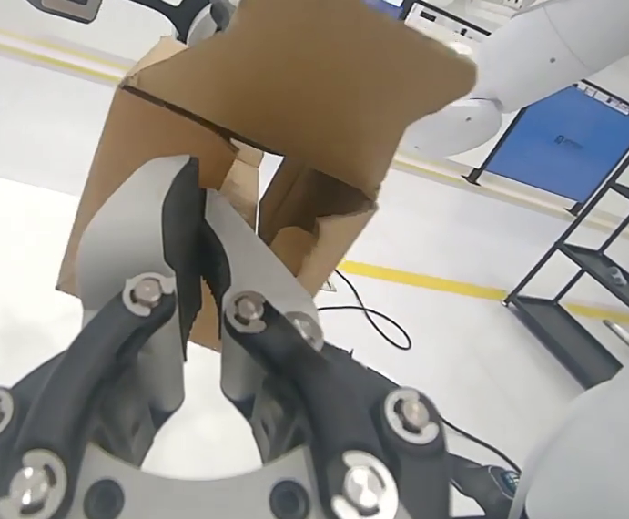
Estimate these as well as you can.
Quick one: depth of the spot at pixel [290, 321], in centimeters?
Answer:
9.1 cm.
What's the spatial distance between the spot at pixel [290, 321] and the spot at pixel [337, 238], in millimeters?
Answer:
48 mm.
